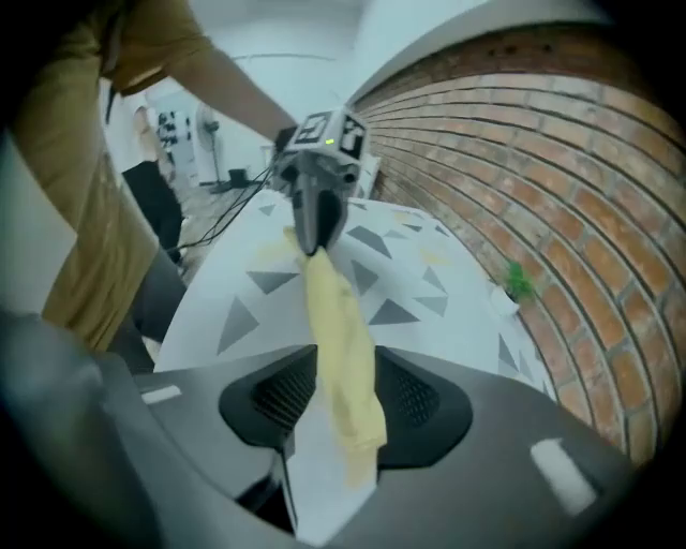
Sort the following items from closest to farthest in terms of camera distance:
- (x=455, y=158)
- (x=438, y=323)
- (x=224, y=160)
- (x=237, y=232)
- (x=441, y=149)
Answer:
(x=438, y=323), (x=237, y=232), (x=455, y=158), (x=441, y=149), (x=224, y=160)

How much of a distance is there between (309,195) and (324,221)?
5.8 cm

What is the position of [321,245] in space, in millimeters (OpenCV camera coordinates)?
(-33, -32, 219)

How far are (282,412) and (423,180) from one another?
30.16 inches

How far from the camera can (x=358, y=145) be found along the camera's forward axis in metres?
0.189

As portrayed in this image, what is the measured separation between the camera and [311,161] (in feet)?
0.579

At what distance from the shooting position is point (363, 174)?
3.694ft

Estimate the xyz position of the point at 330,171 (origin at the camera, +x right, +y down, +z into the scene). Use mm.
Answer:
(-19, -129, 196)

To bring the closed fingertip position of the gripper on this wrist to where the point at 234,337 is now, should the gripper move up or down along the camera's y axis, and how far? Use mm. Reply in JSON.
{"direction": "down", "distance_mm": 23}

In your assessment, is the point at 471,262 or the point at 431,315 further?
the point at 471,262

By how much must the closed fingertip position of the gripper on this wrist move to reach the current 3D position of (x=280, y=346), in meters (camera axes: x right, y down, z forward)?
(-0.062, 0.031, 0.048)

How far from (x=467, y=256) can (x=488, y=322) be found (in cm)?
21.4

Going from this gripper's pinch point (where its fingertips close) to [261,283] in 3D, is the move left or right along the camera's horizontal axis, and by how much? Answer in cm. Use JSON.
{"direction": "left", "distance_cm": 10.9}

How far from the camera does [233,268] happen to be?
0.709 feet

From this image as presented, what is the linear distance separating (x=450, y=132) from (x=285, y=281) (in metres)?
0.696

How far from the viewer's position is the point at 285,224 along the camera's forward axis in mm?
326

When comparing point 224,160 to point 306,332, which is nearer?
point 306,332

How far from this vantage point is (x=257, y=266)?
229 mm

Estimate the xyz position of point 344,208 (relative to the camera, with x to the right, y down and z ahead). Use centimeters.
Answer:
(0.0, -9.2, 23.9)

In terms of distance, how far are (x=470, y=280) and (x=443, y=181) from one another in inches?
15.02

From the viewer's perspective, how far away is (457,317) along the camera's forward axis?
0.227 m

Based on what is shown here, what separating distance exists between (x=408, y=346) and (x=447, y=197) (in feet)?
1.697

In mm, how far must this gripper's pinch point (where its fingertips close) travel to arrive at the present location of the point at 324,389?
71

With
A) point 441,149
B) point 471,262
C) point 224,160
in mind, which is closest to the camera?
point 471,262

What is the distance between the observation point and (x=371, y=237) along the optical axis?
1.150 feet

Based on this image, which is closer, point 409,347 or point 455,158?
point 409,347

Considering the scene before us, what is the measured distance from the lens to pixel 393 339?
186 millimetres
